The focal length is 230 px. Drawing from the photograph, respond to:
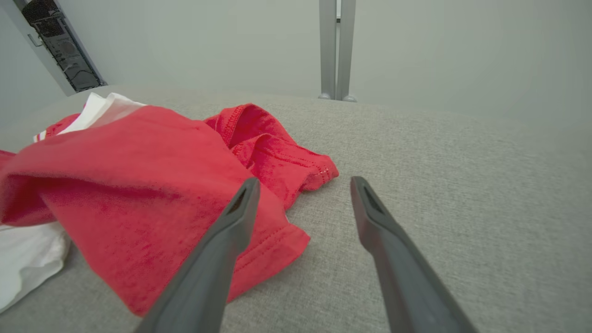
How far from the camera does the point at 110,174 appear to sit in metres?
0.12

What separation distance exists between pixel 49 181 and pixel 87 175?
0.092 ft

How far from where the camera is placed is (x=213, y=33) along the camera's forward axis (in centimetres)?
62.7

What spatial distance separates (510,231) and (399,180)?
78mm

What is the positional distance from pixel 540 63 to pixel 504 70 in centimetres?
5.9

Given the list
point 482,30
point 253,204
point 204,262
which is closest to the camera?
point 204,262

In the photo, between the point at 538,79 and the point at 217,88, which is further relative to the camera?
the point at 217,88

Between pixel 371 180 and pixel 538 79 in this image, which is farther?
pixel 538 79

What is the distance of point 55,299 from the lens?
0.14 meters

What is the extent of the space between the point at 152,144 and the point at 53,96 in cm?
89.7

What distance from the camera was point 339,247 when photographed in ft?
0.48

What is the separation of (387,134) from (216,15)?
0.59 metres

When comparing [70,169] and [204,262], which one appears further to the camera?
[70,169]

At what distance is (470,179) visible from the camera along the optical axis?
0.18m

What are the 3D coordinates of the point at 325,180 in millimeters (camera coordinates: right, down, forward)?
(24, 12, 180)

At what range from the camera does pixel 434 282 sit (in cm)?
6.1

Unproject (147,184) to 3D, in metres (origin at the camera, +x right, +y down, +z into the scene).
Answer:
(-0.078, 0.010, 0.119)

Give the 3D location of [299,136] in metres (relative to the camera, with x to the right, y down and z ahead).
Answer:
(0.004, -0.031, 0.247)

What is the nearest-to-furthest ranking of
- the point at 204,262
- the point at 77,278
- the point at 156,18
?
the point at 204,262 < the point at 77,278 < the point at 156,18

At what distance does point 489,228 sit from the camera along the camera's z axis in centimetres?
15.1

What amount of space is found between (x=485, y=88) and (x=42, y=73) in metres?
1.19

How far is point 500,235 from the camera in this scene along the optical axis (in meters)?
0.15

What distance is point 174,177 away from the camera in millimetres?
126
